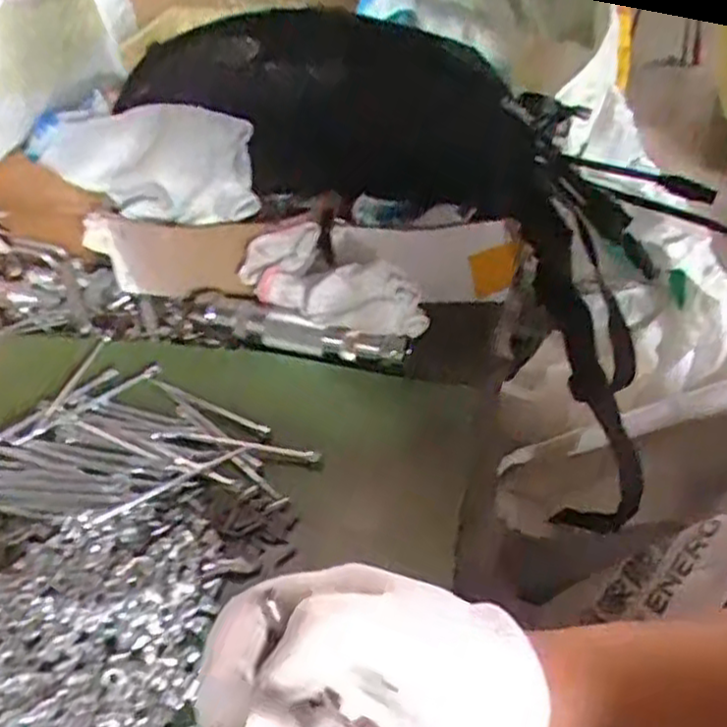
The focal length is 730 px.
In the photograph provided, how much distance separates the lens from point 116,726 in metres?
0.297

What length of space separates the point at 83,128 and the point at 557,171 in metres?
0.280

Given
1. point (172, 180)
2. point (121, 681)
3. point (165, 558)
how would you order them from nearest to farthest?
1. point (121, 681)
2. point (165, 558)
3. point (172, 180)

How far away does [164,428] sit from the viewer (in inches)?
16.43

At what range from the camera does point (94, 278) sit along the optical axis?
526 millimetres

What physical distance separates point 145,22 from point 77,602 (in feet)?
5.177

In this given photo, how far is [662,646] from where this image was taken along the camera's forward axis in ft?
0.963

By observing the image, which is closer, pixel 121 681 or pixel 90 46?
pixel 121 681

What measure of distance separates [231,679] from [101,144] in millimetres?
323

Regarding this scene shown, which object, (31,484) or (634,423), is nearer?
(31,484)

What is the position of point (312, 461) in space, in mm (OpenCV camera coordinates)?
(-28, 54, 404)

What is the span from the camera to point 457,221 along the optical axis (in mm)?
470

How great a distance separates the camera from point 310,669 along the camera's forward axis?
0.240 meters

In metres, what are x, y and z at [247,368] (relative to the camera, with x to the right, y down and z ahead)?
(-0.075, 0.003, 0.473)

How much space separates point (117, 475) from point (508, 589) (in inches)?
12.80

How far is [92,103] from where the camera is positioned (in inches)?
17.75

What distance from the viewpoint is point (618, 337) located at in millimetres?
492

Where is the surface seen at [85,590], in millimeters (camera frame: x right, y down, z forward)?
(-129, 106, 341)

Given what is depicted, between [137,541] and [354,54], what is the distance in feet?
1.093

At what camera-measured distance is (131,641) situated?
1.068 ft

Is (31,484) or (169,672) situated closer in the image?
(169,672)

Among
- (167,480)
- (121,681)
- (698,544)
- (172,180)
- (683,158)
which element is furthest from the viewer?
(683,158)

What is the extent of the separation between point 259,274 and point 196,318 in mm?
54
